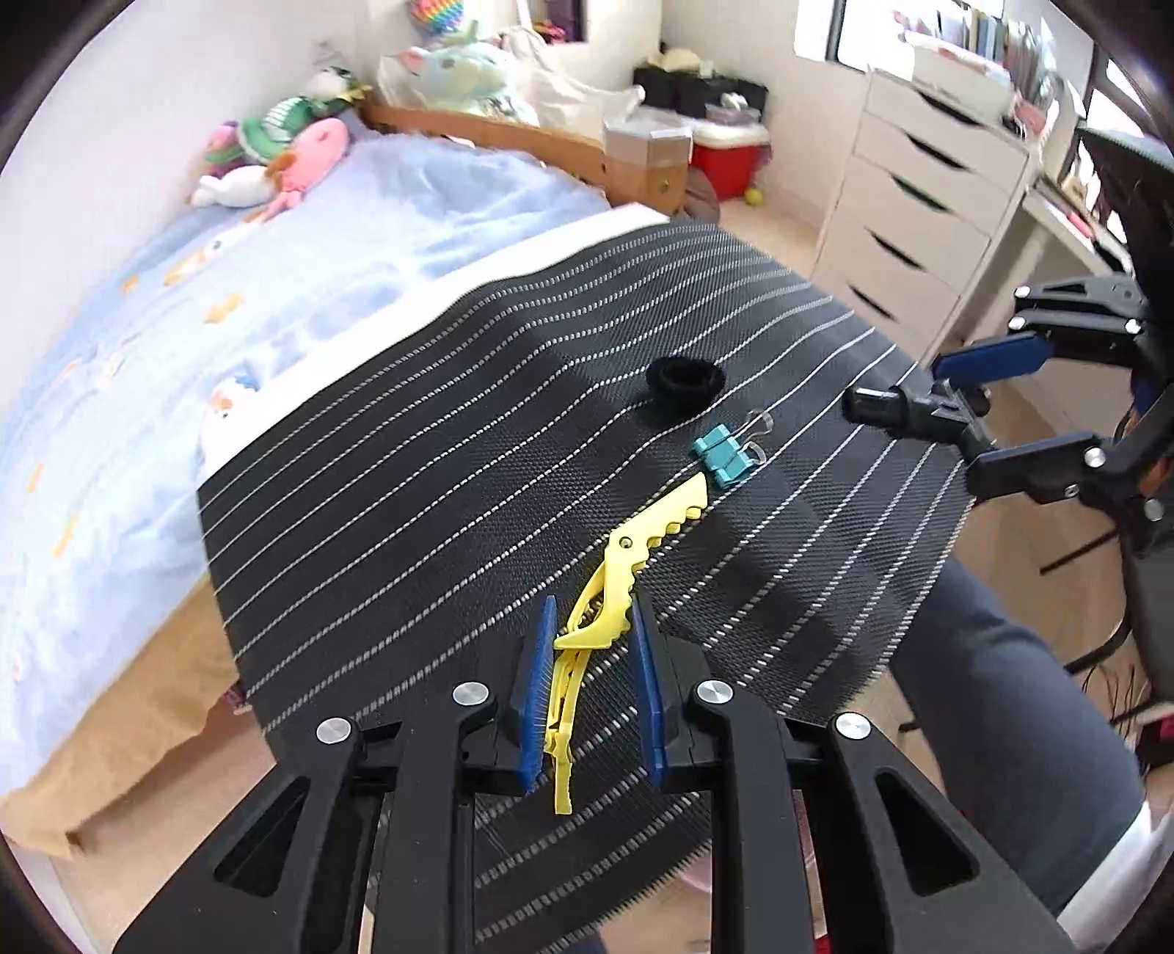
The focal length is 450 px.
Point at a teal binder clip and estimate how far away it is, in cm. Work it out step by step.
Location: (723, 459)
Edge pixels: (727, 427), (754, 468)
Span in the image = √((754 − 727)² + (468 − 427)²) = 49 px
Actual span ≈ 2.2 cm
Depth = focal length × actual span ÷ span in the image = 450 × 2.2 ÷ 49 = 20.2 cm
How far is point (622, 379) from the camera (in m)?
0.22
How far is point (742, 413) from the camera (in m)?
0.22
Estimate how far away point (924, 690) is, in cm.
32.0
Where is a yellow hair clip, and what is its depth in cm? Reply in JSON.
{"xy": [624, 580], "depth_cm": 11.7}
